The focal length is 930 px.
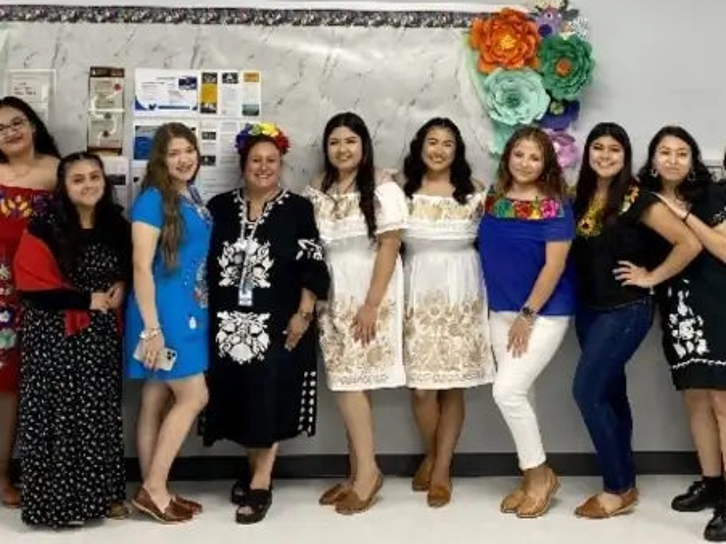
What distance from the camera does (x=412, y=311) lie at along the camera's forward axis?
3.38m

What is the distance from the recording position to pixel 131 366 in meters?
3.18

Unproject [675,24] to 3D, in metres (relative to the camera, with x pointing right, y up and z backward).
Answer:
(1.24, 0.98, -3.70)

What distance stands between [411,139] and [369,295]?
0.73m

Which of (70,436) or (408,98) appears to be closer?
(70,436)

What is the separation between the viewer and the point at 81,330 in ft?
10.0

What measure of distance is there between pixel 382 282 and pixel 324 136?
61cm

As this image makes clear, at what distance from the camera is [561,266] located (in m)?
3.20

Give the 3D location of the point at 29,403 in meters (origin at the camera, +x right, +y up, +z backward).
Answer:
(-1.09, -0.43, -3.05)

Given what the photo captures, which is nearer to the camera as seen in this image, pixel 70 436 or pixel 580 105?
pixel 70 436

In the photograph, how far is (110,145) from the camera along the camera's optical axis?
141 inches

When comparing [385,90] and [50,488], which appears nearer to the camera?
[50,488]

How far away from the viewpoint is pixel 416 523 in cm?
320

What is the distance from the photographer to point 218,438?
334 cm

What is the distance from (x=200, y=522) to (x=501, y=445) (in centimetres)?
125

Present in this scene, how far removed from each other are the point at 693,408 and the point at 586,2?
5.29ft

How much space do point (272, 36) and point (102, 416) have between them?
157 centimetres

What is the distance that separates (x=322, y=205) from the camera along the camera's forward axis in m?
3.36

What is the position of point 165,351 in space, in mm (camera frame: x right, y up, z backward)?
(-656, -264, -3097)

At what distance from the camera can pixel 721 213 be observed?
10.0ft

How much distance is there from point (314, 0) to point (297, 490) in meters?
1.89
